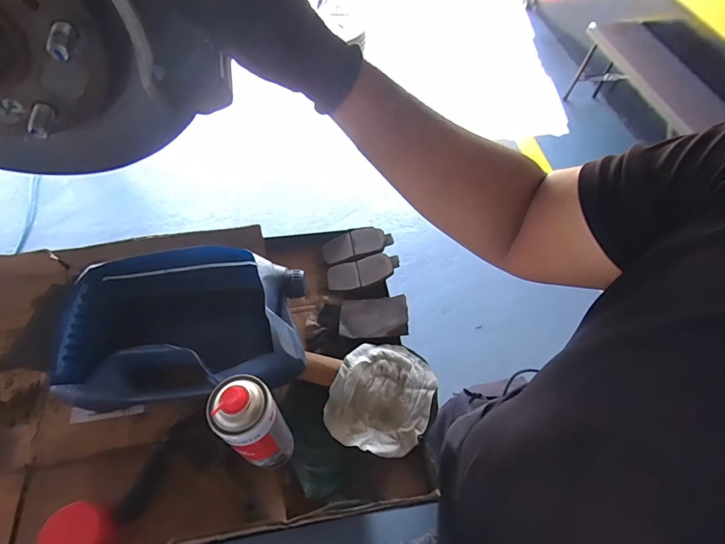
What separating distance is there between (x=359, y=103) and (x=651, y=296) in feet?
0.80

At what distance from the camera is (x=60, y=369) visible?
524mm

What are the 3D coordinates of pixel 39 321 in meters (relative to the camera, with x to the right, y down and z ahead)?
(-0.522, 0.081, 0.646)

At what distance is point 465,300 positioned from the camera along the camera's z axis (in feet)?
5.24

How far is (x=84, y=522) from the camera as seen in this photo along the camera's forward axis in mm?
473

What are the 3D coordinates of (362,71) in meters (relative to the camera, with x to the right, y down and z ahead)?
(0.000, -0.154, 0.308)

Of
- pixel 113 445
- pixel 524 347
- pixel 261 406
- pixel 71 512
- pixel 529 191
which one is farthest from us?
pixel 524 347

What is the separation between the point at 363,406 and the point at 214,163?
1.65m

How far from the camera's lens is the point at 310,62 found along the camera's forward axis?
0.30 metres

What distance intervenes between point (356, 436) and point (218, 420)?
0.777ft

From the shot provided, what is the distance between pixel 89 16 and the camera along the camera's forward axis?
243mm

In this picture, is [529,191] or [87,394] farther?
[87,394]

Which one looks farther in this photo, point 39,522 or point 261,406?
point 39,522

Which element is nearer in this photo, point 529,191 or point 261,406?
point 529,191

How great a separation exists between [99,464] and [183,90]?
1.718ft

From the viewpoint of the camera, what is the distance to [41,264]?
674 millimetres

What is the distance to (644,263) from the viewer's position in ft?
0.85

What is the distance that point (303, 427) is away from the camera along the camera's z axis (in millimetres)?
575

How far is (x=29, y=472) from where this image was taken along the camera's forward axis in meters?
0.53

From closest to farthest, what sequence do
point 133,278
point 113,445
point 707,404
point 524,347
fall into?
point 707,404
point 113,445
point 133,278
point 524,347

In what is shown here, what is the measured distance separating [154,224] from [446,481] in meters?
1.69

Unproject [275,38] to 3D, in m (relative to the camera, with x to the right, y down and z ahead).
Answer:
(-0.063, -0.169, 0.291)

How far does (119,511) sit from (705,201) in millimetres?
651
